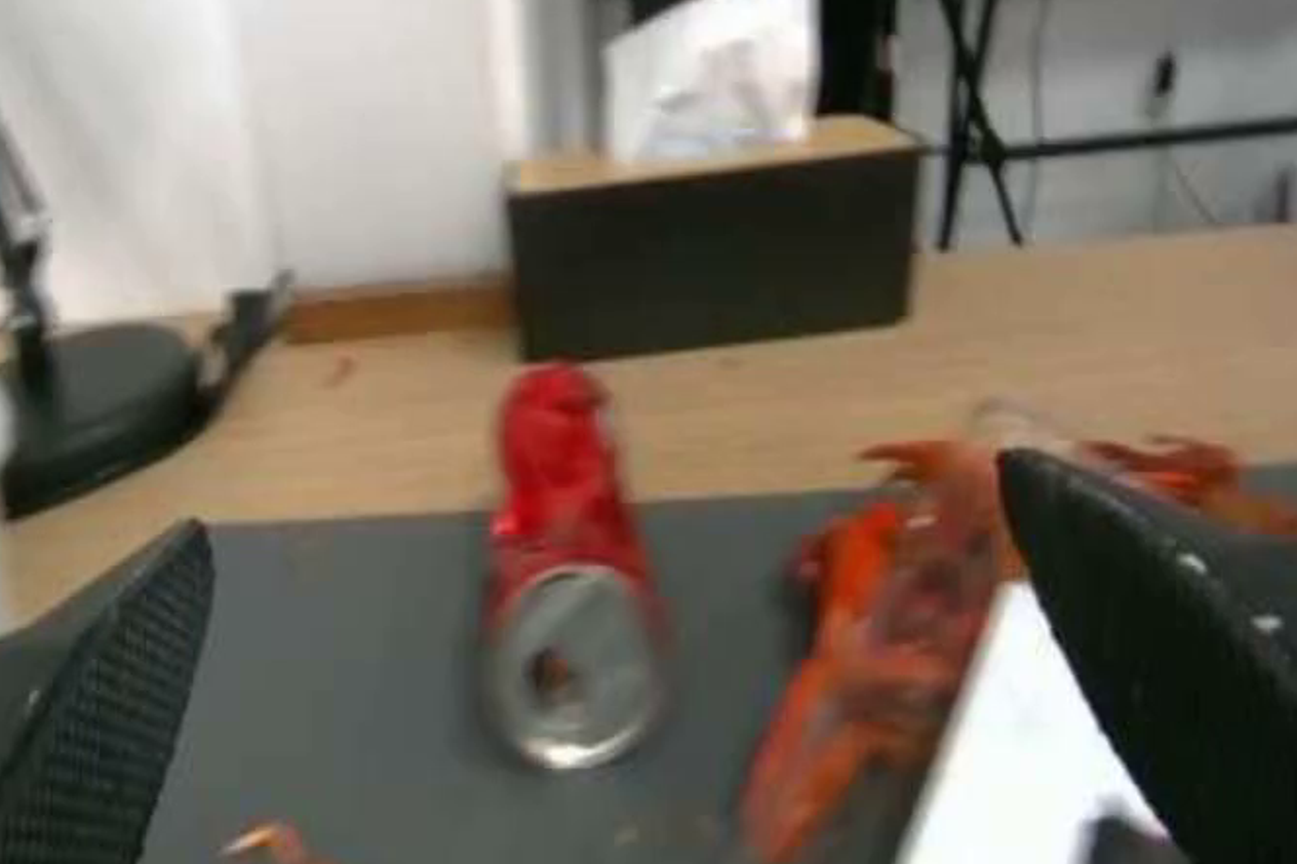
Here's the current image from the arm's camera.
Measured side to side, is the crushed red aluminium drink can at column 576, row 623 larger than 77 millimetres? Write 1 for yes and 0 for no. 0
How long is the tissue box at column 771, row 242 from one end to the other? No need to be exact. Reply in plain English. It's about 220 millimetres long.
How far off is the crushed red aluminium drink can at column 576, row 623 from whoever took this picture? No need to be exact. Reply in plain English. About 296 millimetres from the camera.
